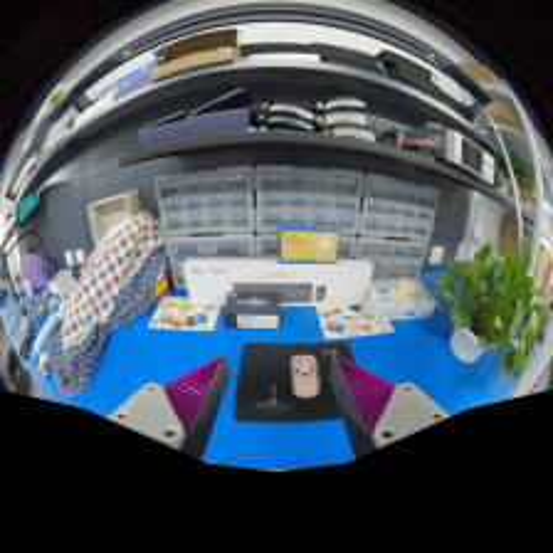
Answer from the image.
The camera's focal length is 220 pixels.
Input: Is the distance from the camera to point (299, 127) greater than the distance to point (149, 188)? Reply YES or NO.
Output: NO
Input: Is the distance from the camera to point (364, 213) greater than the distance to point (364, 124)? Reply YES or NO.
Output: YES
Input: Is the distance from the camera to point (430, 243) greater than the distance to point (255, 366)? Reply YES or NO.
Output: YES
